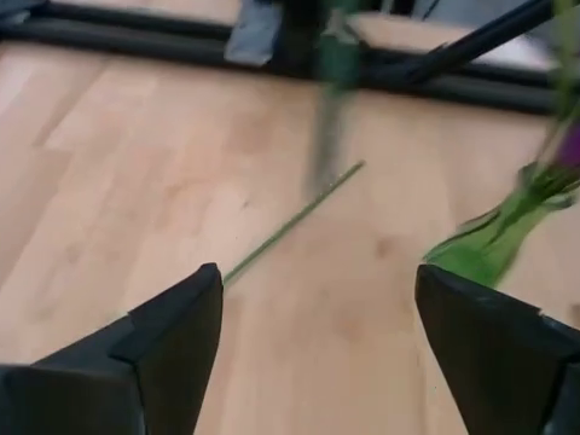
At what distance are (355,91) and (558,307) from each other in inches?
12.17

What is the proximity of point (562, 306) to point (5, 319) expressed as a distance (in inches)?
17.79

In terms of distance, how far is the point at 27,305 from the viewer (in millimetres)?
294

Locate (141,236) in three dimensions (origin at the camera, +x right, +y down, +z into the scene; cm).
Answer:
(-12.9, 1.6, 33.8)

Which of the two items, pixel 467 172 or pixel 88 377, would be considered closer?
pixel 88 377

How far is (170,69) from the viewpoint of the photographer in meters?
0.466

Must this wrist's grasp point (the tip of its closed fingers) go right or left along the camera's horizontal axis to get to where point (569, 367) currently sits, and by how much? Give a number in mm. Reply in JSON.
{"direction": "right", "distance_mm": 32}

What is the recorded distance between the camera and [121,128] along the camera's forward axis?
0.406 metres

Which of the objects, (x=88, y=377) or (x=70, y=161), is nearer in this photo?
(x=88, y=377)

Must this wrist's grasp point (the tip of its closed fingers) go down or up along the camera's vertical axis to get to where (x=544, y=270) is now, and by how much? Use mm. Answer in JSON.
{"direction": "down", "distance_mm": 28}

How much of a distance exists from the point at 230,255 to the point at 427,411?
192 mm

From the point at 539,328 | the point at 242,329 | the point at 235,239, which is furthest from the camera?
the point at 235,239

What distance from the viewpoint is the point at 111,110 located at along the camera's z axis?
16.53 inches

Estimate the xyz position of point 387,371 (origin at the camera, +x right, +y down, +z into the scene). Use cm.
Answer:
(7.3, 11.6, 29.3)

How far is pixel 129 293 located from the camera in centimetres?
30.8

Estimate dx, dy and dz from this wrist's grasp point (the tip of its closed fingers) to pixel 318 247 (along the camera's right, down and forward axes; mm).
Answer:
(16, 6, 239)

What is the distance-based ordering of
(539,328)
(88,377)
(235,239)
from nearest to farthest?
(88,377) < (539,328) < (235,239)

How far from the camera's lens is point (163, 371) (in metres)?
0.068

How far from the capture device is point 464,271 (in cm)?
32.1

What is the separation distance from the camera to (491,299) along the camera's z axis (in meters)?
0.082

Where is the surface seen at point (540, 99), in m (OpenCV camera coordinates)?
(0.305, -0.143, 0.477)

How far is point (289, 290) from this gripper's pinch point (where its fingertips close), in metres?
0.217

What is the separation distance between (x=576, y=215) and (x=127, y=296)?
1.427 ft

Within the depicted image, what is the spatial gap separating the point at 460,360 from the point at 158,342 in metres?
0.064

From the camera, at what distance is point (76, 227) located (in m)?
0.336

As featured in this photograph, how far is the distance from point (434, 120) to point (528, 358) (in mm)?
438

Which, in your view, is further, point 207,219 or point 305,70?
point 305,70
